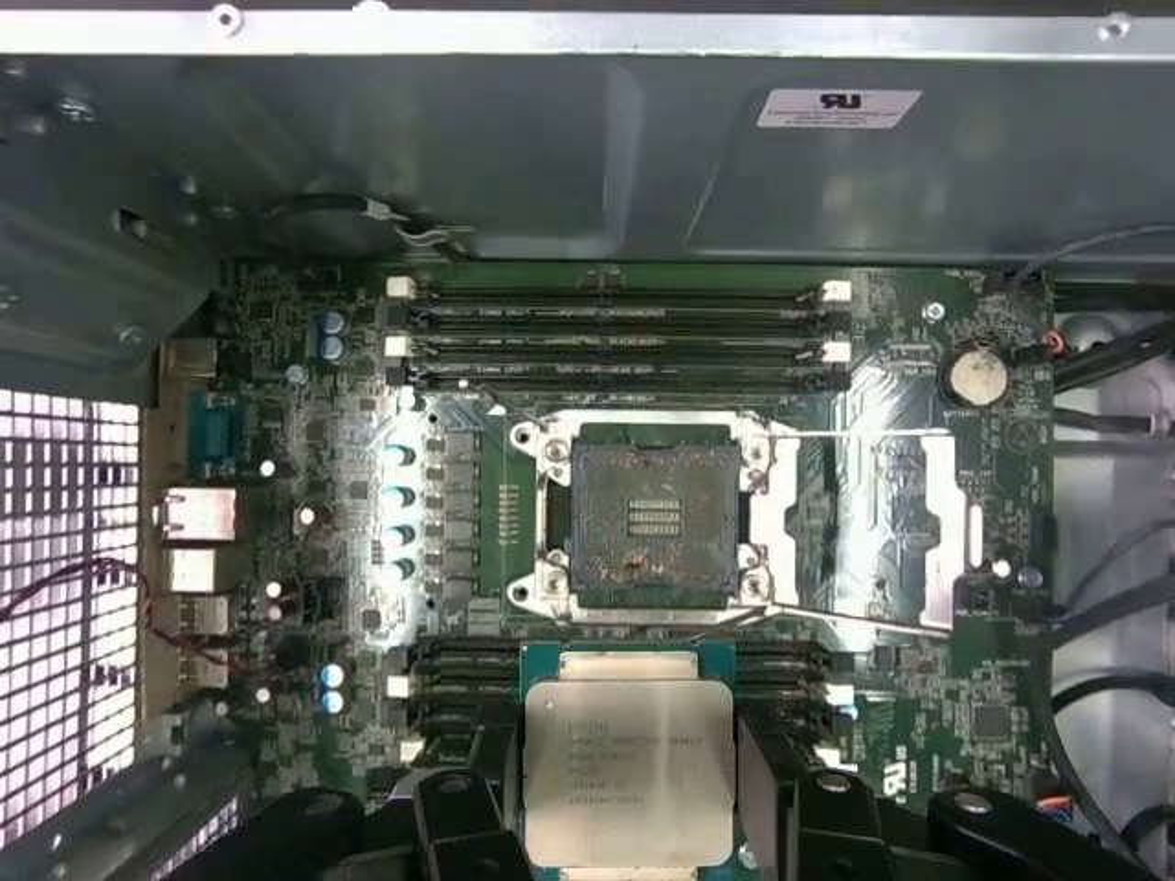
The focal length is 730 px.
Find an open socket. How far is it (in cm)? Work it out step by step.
Location: (649, 514)
Edges: (537, 516), (783, 519)
Apparent size = √((783 − 537)² + (519 − 516)²) = 246 px
Real size ≈ 8.6 cm
Depth = focal length × real size / apparent size = 730 × 8.6 / 246 = 25.5 cm
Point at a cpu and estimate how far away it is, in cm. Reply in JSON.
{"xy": [628, 760], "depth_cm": 14.9}
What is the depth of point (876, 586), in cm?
25.9
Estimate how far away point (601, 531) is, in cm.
25.8
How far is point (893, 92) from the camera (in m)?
0.144
